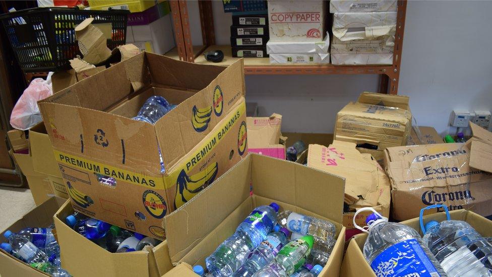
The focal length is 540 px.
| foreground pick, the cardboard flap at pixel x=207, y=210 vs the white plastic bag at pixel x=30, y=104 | cardboard flap |
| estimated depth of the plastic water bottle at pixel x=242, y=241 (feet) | 5.2 |
